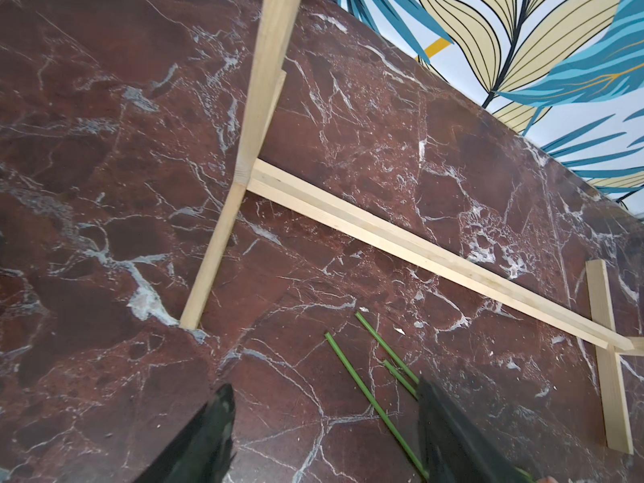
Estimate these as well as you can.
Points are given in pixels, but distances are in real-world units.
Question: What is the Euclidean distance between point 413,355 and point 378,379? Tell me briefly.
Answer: That's roughly 52 mm.

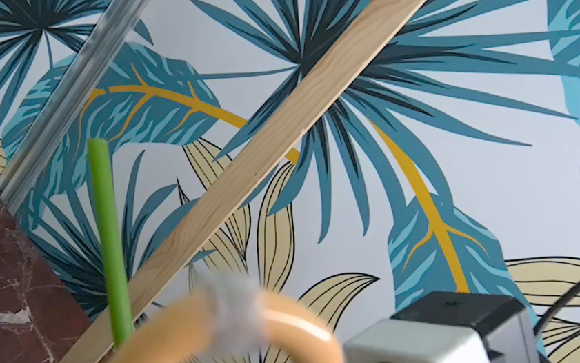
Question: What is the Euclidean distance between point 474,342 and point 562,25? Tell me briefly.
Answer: That's roughly 537 mm.

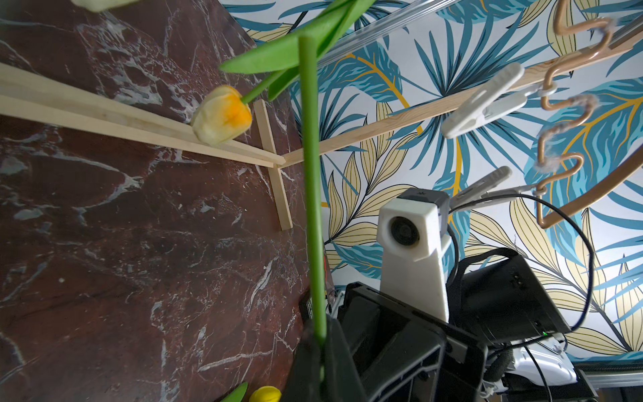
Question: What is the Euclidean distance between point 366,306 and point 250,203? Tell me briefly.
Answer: That's roughly 300 mm.

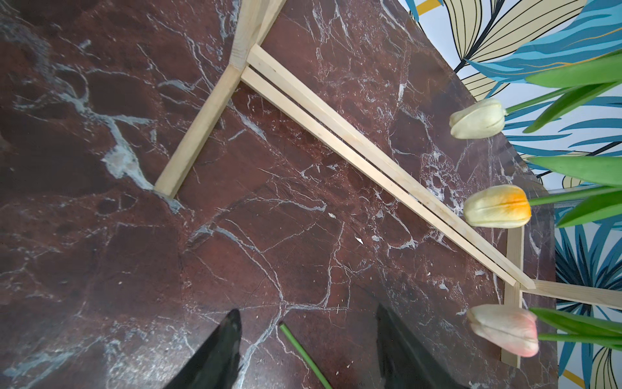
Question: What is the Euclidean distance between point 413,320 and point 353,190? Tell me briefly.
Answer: That's roughly 191 mm.

